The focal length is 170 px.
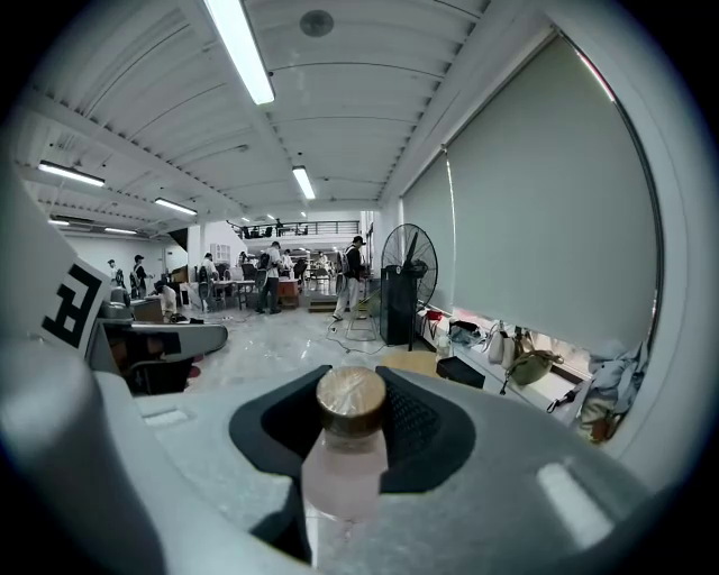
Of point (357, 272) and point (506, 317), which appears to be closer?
point (506, 317)

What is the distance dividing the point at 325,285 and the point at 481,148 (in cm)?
457.2

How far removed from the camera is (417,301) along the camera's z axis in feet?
4.561

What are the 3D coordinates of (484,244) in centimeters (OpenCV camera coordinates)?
(115.0, -36.8, 130.5)

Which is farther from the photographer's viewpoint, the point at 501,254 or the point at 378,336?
the point at 378,336

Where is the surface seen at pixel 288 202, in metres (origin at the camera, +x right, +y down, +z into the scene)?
(-1.753, -2.105, 3.939)

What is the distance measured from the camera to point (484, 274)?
4.357ft

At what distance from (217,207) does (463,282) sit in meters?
5.303

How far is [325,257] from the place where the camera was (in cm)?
486.5

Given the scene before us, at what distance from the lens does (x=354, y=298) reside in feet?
10.911

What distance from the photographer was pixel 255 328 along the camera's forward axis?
274.1 cm

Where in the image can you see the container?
(344, 454)

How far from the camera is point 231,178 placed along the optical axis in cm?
242.3

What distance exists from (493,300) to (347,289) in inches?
96.59

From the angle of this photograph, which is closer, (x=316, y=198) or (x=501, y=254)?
(x=501, y=254)

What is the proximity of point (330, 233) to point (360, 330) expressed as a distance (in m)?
3.203

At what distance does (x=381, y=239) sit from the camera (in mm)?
4234

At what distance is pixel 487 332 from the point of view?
50.72 inches
